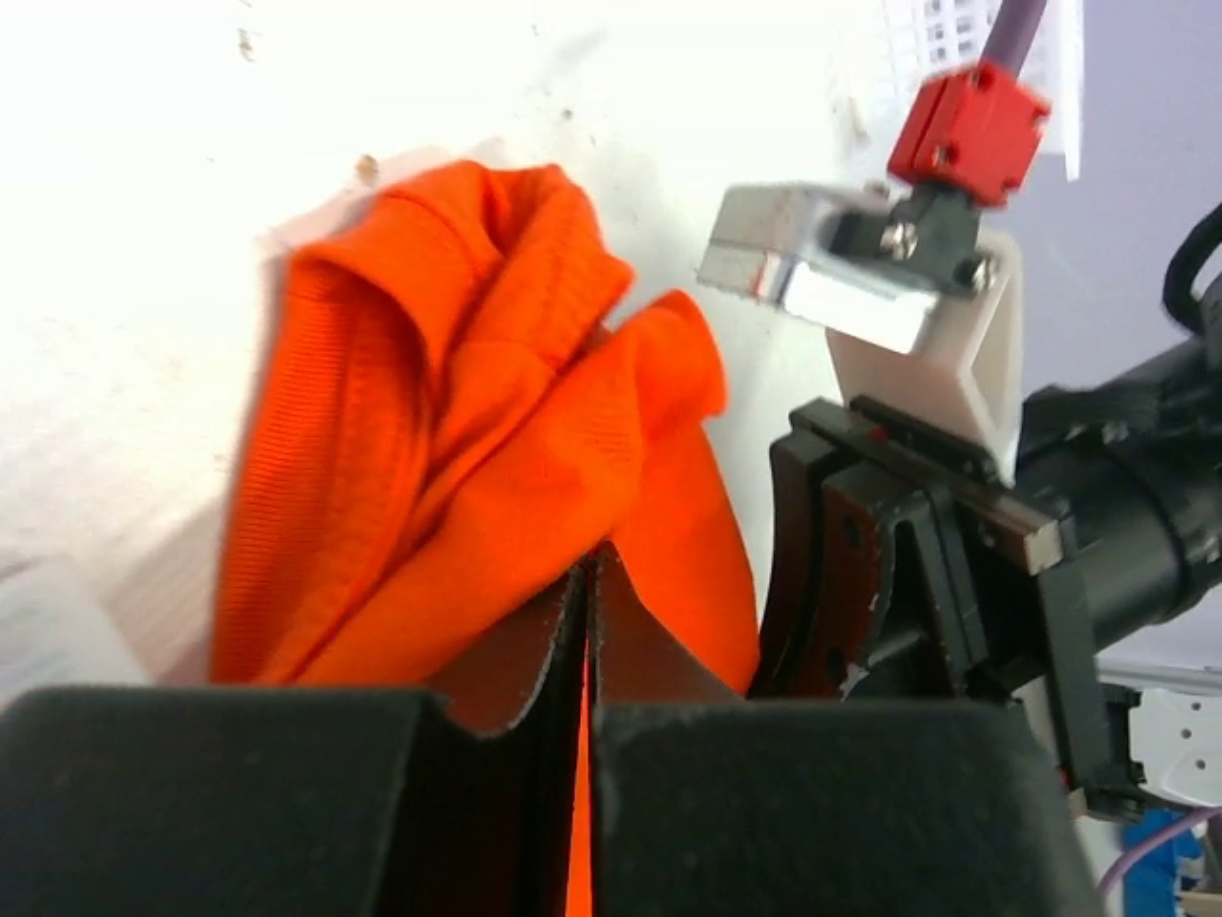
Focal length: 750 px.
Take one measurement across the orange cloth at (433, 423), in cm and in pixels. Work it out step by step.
Real size ~ 8.3 cm
Edges: (255, 421), (700, 427)
Apparent size = sqrt((700 - 255)**2 + (427 - 421)**2) = 445 px
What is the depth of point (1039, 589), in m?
0.142
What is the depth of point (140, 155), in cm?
9.9
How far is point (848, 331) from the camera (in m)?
0.138
